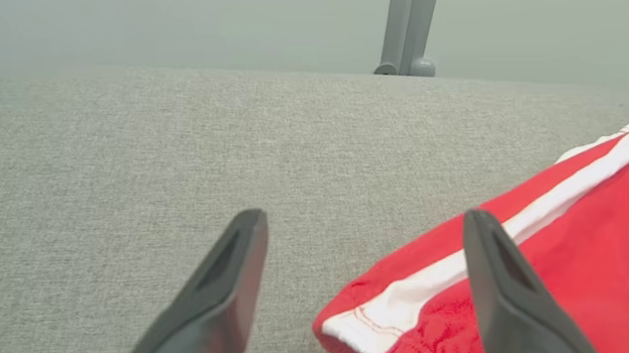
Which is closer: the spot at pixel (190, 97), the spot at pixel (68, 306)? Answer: In the comparison between the spot at pixel (190, 97) and the spot at pixel (68, 306), the closer to the camera is the spot at pixel (68, 306).
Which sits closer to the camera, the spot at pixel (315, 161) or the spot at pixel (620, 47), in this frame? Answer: For the spot at pixel (315, 161) versus the spot at pixel (620, 47), closer to the camera is the spot at pixel (315, 161).
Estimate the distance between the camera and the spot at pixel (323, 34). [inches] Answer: The camera is separated from the spot at pixel (323, 34) by 27.8 inches.
